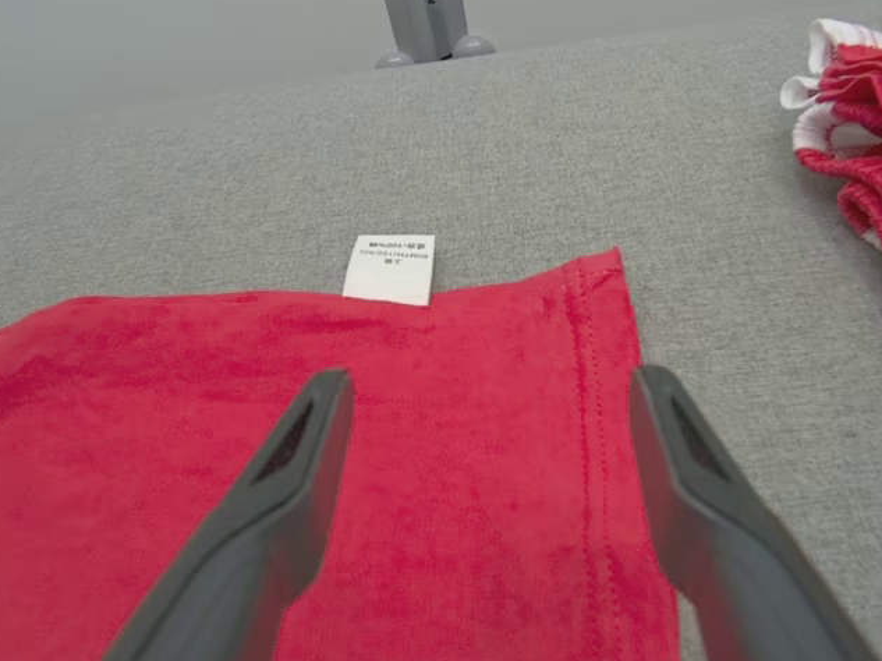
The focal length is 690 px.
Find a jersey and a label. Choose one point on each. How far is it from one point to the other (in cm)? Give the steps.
Jersey: pixel (75, 467), depth ≈ 18.9 cm
Label: pixel (390, 271), depth ≈ 21.1 cm
Offset across the image ≈ 10.1 cm
Depth offset = 21.1 − 18.9 = 2.2 cm
Distance = √(offset across the image² + depth offset²) = √(10.1² + 2.2²) = 10.3 cm
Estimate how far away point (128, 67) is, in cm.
63.7
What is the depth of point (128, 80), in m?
0.65
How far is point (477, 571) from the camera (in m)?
0.15
